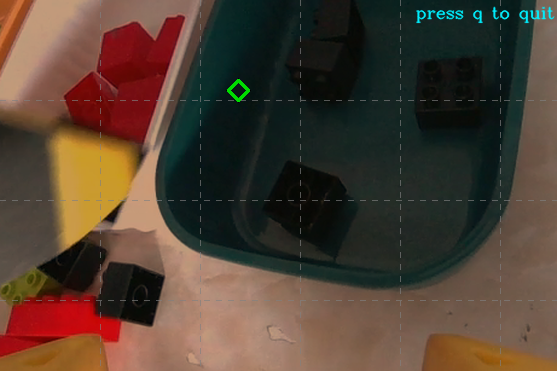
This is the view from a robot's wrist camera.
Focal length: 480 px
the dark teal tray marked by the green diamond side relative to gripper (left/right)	left
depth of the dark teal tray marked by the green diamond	293 mm
